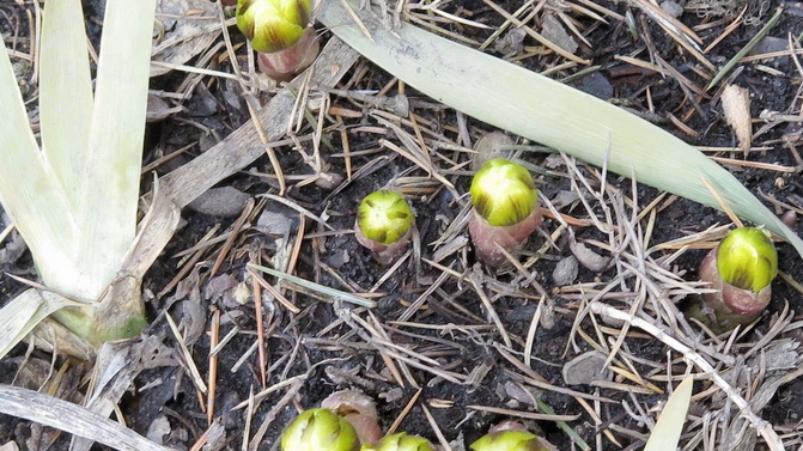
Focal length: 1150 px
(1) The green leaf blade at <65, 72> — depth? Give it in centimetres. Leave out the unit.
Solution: 30.9
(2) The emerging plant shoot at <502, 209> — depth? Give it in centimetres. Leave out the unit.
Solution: 28.8
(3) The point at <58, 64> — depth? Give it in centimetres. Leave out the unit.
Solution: 30.9
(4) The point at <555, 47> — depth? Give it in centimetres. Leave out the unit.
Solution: 32.6
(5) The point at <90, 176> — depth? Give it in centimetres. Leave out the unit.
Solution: 30.6
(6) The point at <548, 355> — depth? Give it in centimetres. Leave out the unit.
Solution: 30.1
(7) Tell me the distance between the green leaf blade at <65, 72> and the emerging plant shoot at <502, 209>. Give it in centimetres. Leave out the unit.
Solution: 12.5
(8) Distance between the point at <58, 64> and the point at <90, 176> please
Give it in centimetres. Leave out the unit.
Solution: 3.2
